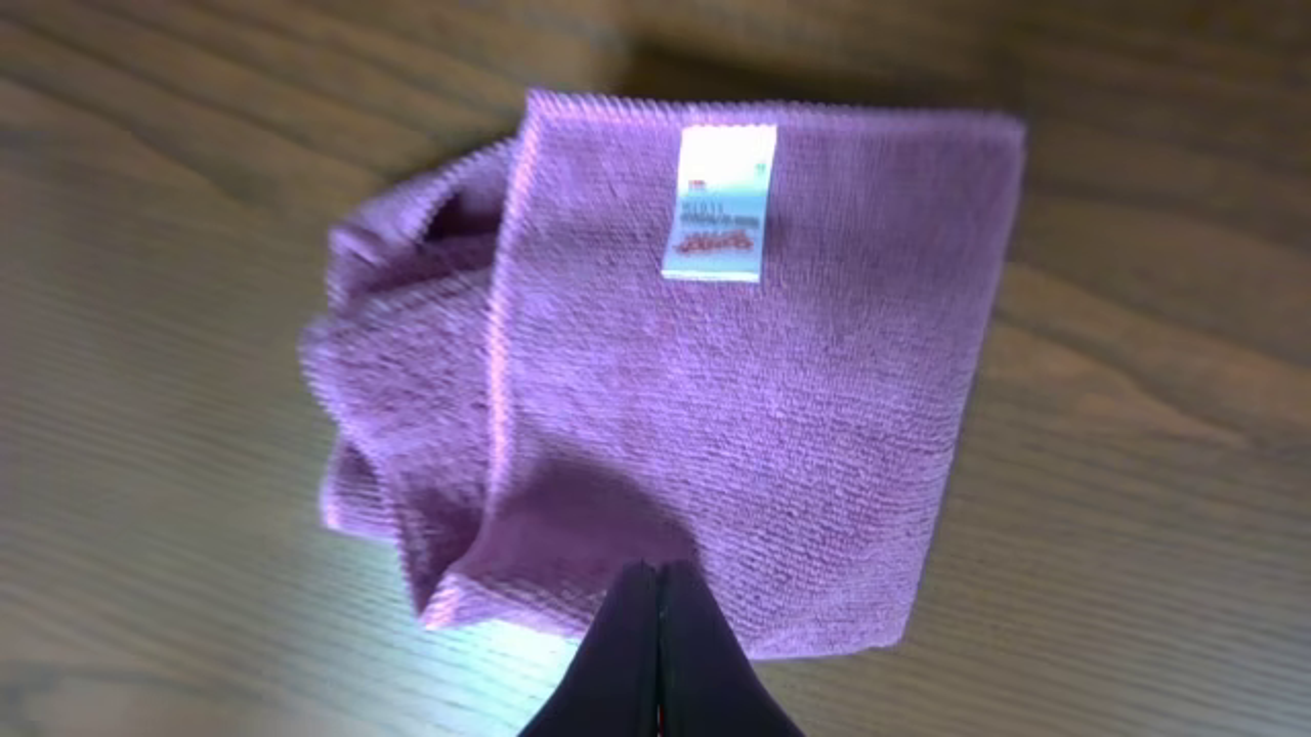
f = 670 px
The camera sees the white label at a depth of 15.2 cm.
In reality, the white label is 2.0 cm wide.
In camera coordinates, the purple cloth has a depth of 16.4 cm.
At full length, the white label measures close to 3.5 cm.
